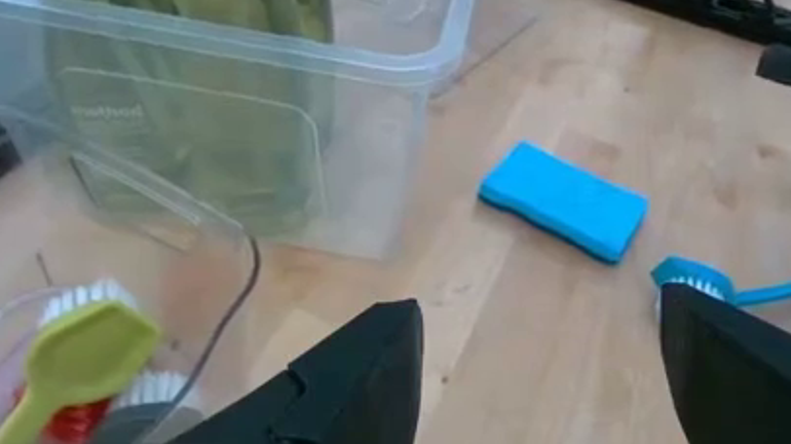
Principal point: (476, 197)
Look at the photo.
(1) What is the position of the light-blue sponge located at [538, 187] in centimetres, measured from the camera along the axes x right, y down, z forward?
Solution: 4.2, -0.6, 43.3
